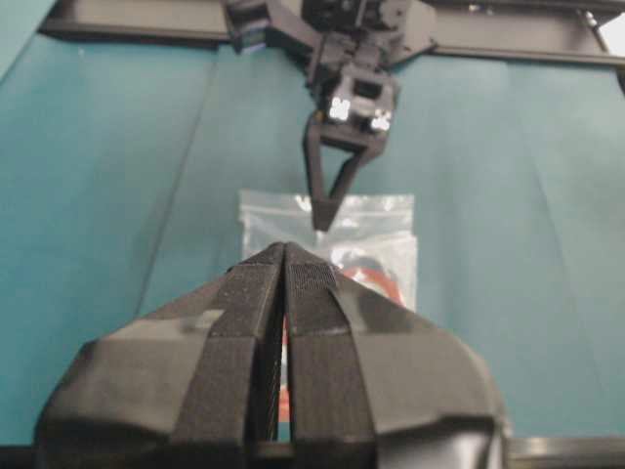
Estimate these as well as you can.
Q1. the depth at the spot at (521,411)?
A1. about 13.7 inches

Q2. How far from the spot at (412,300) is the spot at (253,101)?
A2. about 9.4 inches

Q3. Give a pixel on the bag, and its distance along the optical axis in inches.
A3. (386,216), 17.6 inches

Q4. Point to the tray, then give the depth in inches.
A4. I'd need a view that shows the tray, and this one doesn't.

